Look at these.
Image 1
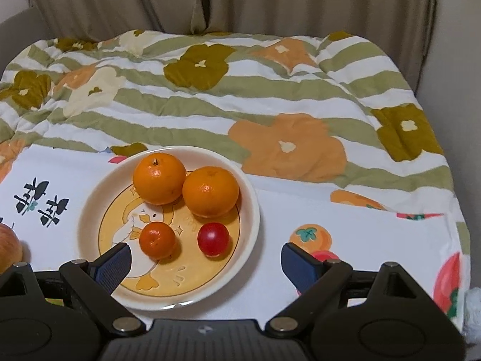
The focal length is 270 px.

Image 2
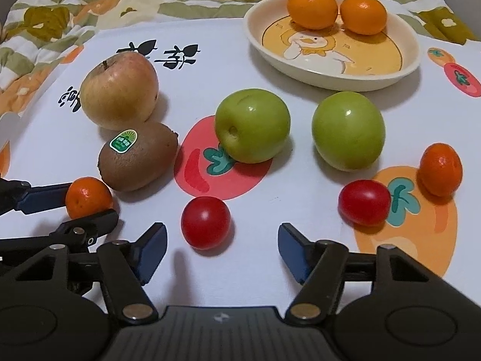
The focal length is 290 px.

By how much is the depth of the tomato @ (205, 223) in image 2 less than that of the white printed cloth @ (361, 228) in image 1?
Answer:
0.093 m
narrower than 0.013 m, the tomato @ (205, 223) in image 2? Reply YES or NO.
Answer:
NO
